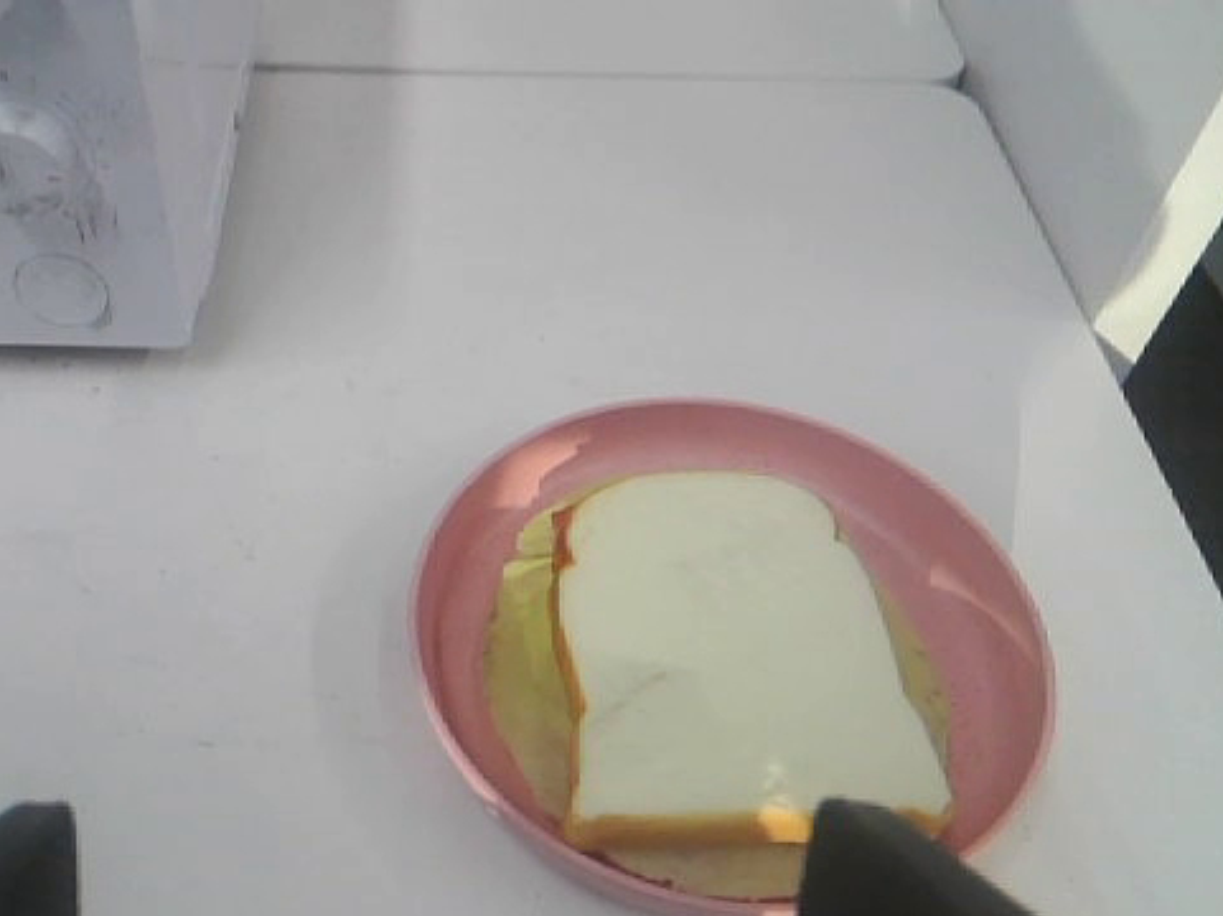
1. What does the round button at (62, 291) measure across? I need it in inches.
1.4 inches
